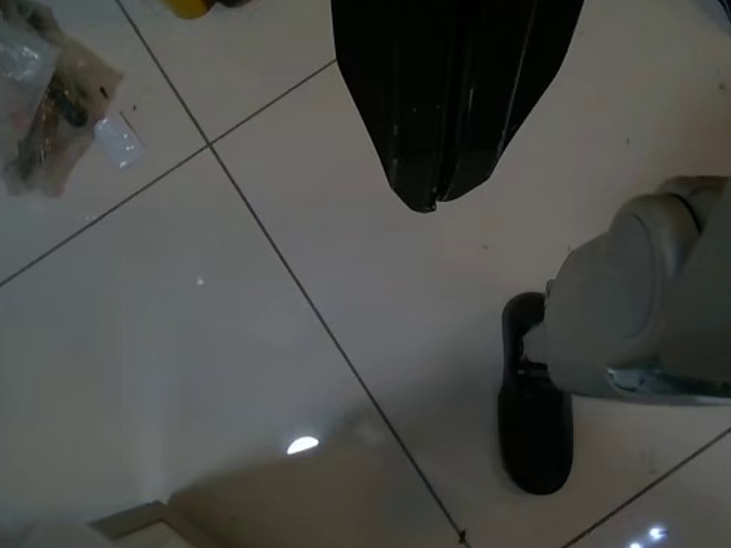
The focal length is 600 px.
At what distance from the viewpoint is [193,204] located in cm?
67.6

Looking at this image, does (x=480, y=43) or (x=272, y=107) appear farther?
(x=272, y=107)

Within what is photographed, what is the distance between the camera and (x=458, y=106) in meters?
0.077

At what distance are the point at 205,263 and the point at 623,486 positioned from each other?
0.493m

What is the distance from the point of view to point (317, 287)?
656 millimetres

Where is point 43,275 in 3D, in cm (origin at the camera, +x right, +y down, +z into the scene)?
(-35.5, 0.1, 67.5)

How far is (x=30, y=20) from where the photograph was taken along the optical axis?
0.676 m

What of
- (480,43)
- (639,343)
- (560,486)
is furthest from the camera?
(560,486)

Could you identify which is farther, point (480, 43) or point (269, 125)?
point (269, 125)

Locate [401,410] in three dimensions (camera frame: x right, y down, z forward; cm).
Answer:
(3.8, 14.2, 63.5)

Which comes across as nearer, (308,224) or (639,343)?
(639,343)

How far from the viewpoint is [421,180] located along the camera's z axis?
90 millimetres

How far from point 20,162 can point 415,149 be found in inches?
28.09

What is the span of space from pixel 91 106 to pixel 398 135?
706 mm

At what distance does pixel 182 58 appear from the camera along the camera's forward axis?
2.263 feet

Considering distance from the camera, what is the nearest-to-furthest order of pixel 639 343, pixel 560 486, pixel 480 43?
pixel 480 43 → pixel 639 343 → pixel 560 486

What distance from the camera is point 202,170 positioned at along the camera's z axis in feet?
2.230

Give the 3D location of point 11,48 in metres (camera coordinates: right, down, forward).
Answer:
(-0.371, -0.237, 0.631)

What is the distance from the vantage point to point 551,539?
603mm

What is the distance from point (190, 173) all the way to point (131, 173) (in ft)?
0.220

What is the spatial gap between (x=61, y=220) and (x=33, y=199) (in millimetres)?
39

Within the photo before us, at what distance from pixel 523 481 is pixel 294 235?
346 mm

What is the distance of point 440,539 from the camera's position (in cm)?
62.0
